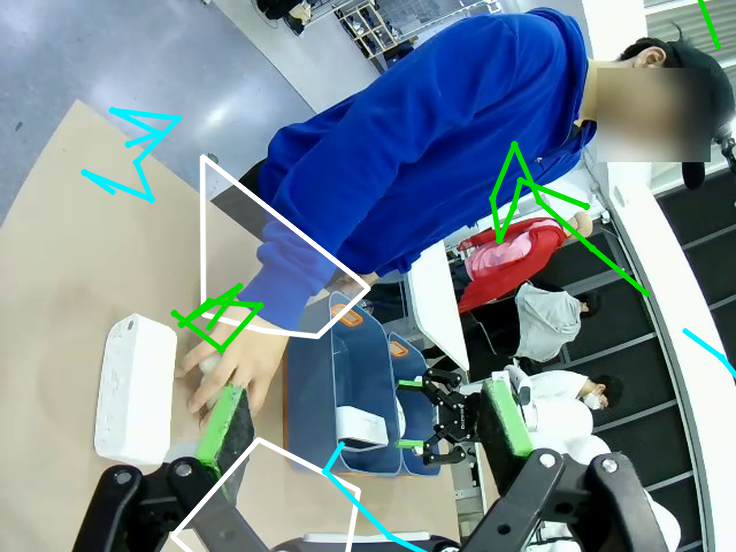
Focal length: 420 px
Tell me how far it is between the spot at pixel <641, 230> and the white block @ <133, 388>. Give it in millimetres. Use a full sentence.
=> The distance separating the spot at pixel <641, 230> and the white block @ <133, 388> is roughly 4616mm.
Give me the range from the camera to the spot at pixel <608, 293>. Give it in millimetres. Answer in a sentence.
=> The distance from the camera to the spot at pixel <608, 293> comes out to 3829mm.
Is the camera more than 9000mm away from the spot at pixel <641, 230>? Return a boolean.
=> False
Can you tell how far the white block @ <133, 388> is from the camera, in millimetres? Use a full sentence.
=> The estimated depth of the white block @ <133, 388> from the camera is 310mm.
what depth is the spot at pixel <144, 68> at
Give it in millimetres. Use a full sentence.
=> The distance from the camera to the spot at pixel <144, 68> is 1563mm.
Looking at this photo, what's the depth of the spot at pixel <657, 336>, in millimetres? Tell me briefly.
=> The spot at pixel <657, 336> sits 3342mm from the camera.
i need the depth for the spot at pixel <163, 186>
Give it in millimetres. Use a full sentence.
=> The distance between the lens and the spot at pixel <163, 186> is 507mm.
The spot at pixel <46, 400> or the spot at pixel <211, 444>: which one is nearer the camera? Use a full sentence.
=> The nearer to the camera, of the spot at pixel <46, 400> and the spot at pixel <211, 444>, is the spot at pixel <211, 444>.
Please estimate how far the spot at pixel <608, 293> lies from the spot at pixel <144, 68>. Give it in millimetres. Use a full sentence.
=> Between the spot at pixel <608, 293> and the spot at pixel <144, 68>, the distance is 4344mm.
